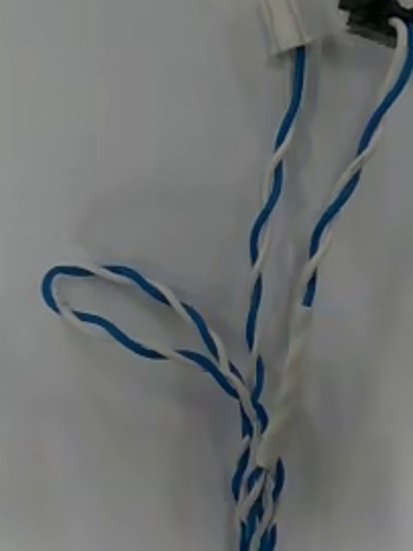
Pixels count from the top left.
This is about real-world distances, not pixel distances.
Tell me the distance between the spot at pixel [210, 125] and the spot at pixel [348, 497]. roughly 2.3 inches
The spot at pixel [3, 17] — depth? roughly 4.3 inches
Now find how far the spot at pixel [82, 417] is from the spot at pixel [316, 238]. roughly 1.7 inches
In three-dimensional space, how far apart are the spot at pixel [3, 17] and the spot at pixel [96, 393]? roughly 2.1 inches
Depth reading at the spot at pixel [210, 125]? roughly 4.3 inches
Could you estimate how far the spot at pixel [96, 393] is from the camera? roughly 4.7 inches
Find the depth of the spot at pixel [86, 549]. roughly 4.9 inches
